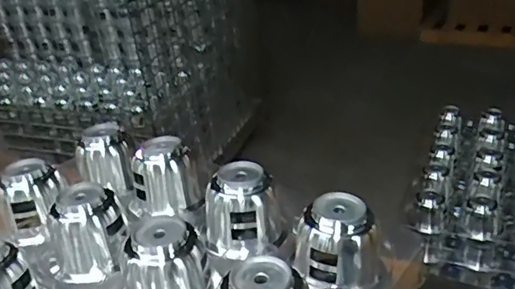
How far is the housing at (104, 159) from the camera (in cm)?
63.7
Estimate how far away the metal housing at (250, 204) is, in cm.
51.8
